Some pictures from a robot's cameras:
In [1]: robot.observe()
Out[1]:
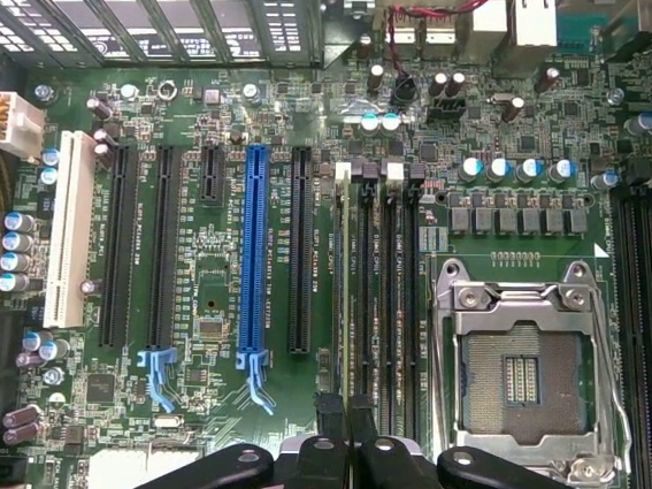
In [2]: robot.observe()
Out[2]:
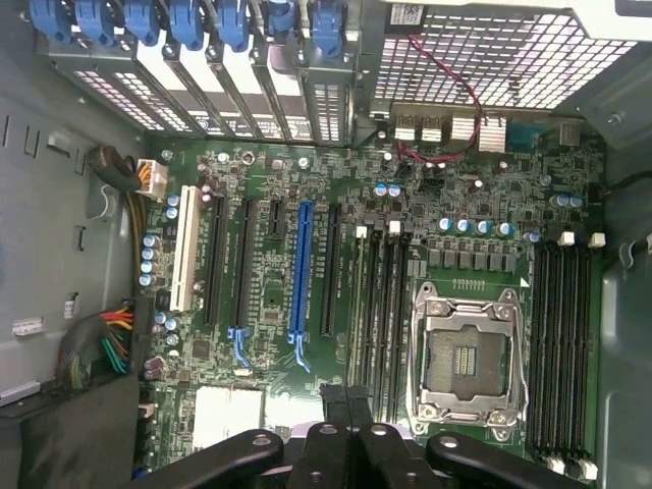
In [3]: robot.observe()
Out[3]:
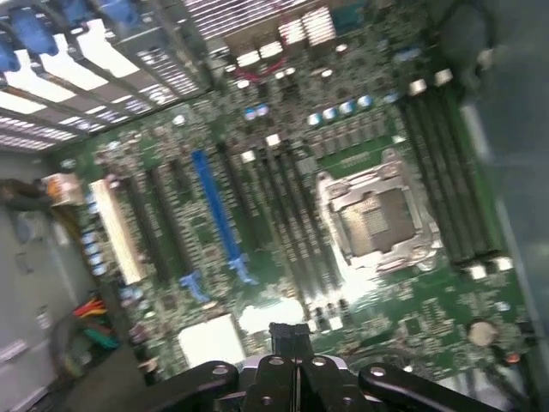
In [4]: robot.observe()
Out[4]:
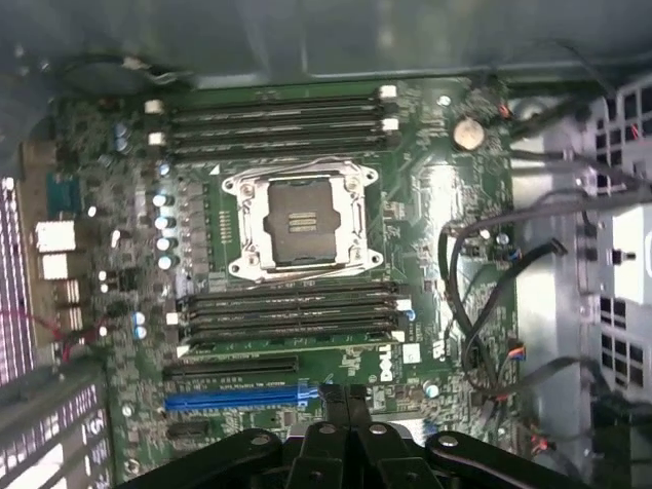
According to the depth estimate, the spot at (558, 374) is 29.2 centimeters from the camera.
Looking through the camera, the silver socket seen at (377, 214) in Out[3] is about 26.8 centimeters away.
